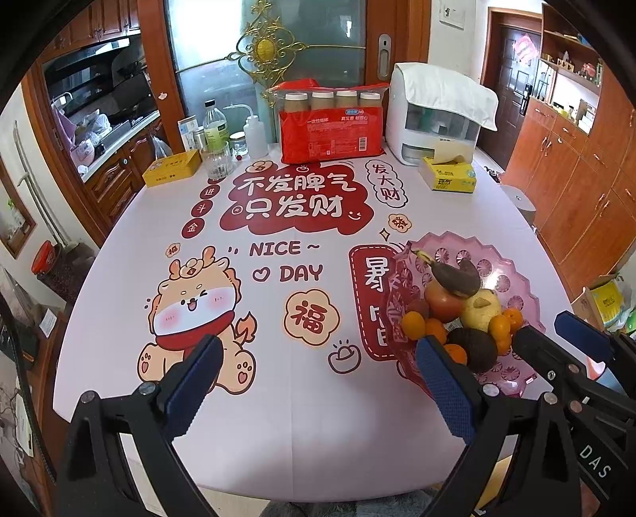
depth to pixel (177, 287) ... 0.386 m
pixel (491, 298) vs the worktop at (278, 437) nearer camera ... the worktop at (278, 437)
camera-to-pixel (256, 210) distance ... 0.503 m
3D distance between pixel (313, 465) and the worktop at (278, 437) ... 0.057 m
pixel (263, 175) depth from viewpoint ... 0.589 m
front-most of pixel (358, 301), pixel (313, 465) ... pixel (313, 465)
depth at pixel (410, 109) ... 0.476 m
